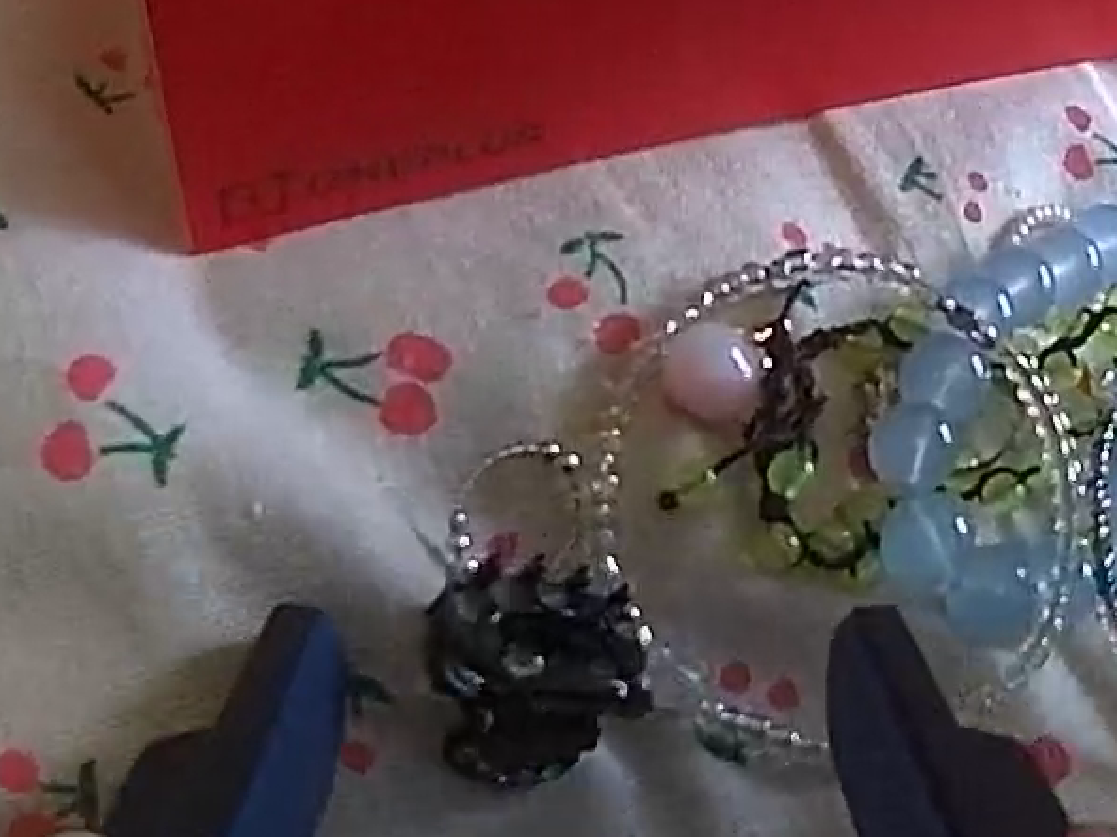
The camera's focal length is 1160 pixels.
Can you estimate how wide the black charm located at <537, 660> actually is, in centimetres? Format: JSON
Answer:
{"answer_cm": 2}
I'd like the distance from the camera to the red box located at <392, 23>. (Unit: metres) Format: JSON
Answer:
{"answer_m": 0.12}
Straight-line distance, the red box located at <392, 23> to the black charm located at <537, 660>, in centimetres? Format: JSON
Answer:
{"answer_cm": 7}
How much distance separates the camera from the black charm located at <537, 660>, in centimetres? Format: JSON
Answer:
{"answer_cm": 12}
